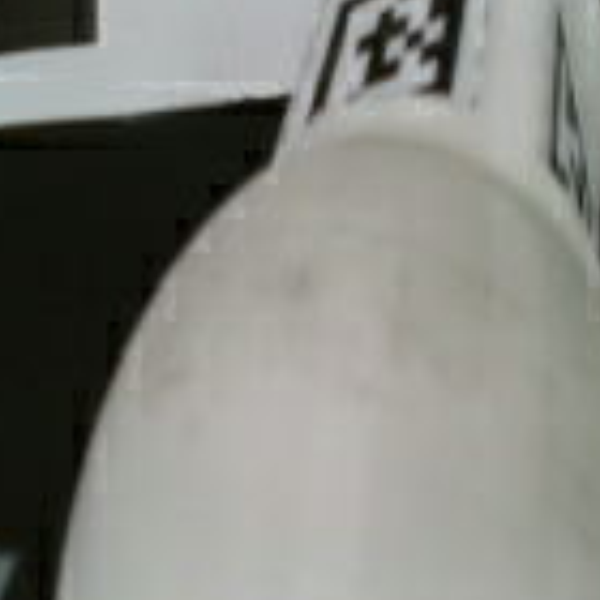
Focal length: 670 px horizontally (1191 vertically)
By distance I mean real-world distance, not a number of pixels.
The point at x=126, y=182 and the point at x=49, y=165 are 0.6 in apart.
The direct distance between the point at x=100, y=203 and the point at x=160, y=27 works out to 1.1 in.
From the lens, the point at x=23, y=92 is about 5.1 in away.
The point at x=126, y=143 has a depth from the camera of 5.0 in.
The z-distance from the camera to the point at x=152, y=49 is 5.3 in.
